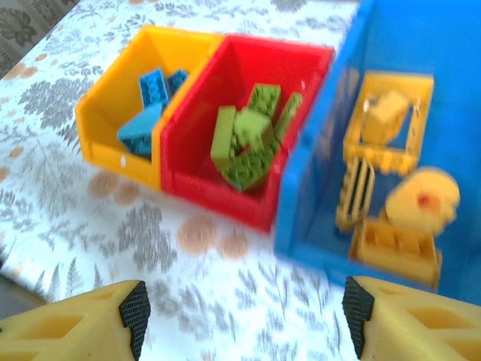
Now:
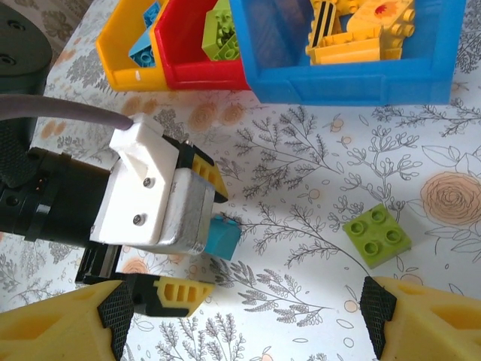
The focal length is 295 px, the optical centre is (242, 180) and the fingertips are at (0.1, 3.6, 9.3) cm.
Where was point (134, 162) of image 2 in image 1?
out of view
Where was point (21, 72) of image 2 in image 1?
out of view
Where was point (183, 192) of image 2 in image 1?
out of view
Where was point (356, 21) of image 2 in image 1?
[398, 206]
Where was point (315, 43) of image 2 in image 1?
[349, 211]
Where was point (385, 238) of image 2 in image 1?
out of view
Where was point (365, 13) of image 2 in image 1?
[407, 196]
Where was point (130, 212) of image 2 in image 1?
out of view
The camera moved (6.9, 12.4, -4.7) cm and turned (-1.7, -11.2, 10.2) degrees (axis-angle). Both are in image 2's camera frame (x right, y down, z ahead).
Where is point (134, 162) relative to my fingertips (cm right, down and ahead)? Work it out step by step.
Same point in image 1: out of view, so can't triangulate
Estimated depth ≈ 14.8 cm
Right of the camera = (x - centre x) · depth / focal length = (134 - 242) · 14.8 / 295 = -5.4 cm
Down from the camera = (y - centre y) · depth / focal length = (162 - 180) · 14.8 / 295 = -0.9 cm
Offset = (right, down, depth) - fingertips = (-5.4, -0.9, 14.8) - (0.1, 3.6, 9.3) = (-5.5, -4.5, 5.5) cm
If I closed now, would that point be between the fingertips? no
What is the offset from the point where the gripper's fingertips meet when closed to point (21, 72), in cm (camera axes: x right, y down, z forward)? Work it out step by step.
Same point in image 1: out of view, so can't triangulate
Estimated depth ≈ 11.8 cm
Right of the camera ≈ -9.0 cm
Down from the camera ≈ -4.4 cm
Offset = (right, down, depth) - fingertips = (-9.0, -4.4, 11.8) - (0.1, 3.6, 9.3) = (-9.1, -8.0, 2.5) cm
If I closed now, would that point be between the fingertips? no
